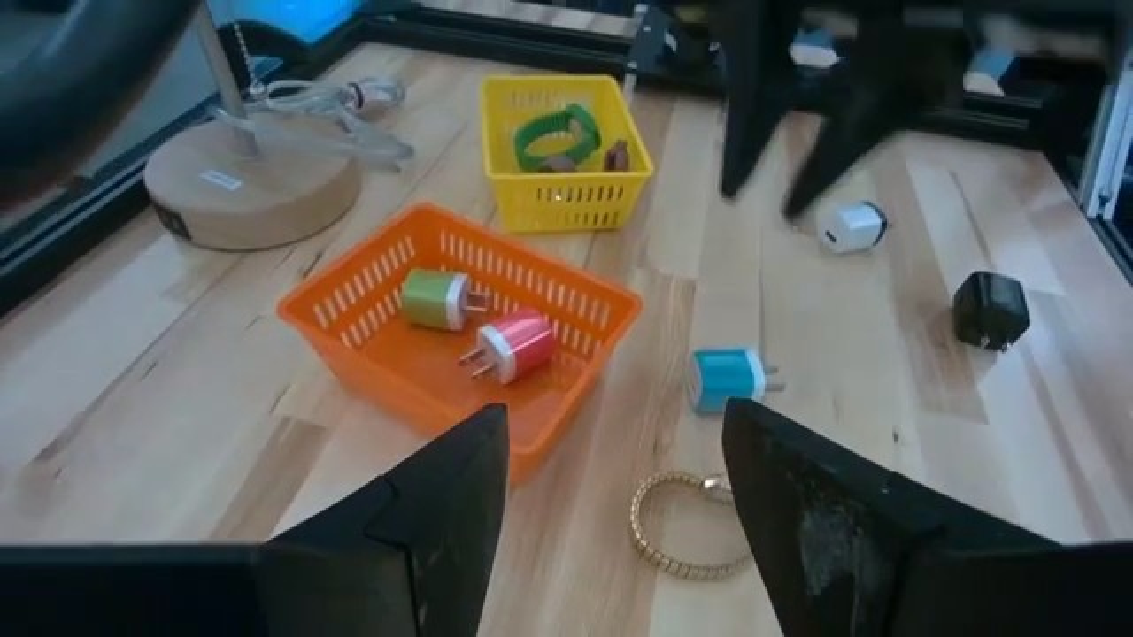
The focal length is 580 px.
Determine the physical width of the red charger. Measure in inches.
1.3 in
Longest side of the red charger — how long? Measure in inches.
2.0 in
